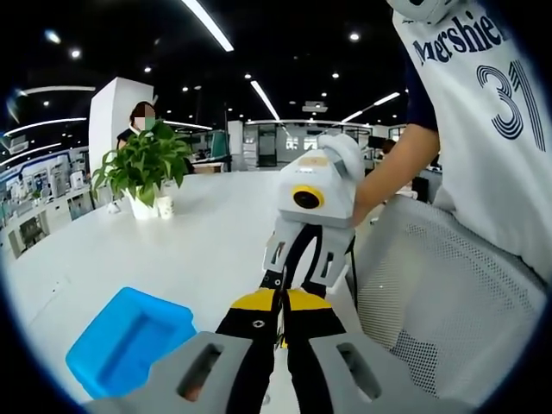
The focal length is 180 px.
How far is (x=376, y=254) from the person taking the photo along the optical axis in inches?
10.00

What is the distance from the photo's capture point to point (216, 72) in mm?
2745

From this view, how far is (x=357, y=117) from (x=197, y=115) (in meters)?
5.18

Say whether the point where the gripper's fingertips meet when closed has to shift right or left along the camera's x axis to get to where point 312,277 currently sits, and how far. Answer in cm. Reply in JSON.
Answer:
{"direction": "right", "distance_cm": 2.7}

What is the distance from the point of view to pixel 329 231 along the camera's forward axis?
17.7cm

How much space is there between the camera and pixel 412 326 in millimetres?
144

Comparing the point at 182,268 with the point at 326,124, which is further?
the point at 326,124

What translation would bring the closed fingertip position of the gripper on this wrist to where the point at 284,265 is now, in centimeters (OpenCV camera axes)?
(0.1, -0.3, 5.7)

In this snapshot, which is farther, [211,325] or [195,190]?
[195,190]

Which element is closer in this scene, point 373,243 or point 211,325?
point 211,325

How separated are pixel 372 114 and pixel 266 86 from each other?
11.170 ft

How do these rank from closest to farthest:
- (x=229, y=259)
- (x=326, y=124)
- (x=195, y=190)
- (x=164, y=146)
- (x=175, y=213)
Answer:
(x=229, y=259) → (x=164, y=146) → (x=175, y=213) → (x=195, y=190) → (x=326, y=124)

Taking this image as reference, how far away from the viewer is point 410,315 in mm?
156

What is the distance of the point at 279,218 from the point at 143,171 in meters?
0.50

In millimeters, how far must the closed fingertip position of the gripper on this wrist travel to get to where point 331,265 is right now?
63

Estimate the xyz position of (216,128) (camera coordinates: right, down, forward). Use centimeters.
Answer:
(-62.6, -79.4, 162.3)

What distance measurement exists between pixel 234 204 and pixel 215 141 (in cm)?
117.8

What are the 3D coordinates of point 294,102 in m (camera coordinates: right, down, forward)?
(0.422, -3.006, 4.526)

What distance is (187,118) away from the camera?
417.2 centimetres

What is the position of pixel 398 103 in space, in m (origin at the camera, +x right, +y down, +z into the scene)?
(3.267, -2.908, 3.612)

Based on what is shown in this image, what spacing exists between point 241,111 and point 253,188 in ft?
15.63

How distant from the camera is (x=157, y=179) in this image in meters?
0.48

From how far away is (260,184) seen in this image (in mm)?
1085

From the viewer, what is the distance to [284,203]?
6.76 inches

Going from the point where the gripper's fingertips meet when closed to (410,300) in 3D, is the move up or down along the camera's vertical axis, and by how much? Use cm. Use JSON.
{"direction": "down", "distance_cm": 6.0}

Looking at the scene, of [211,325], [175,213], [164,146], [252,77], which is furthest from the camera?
[252,77]

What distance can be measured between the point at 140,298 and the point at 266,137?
17.753 ft
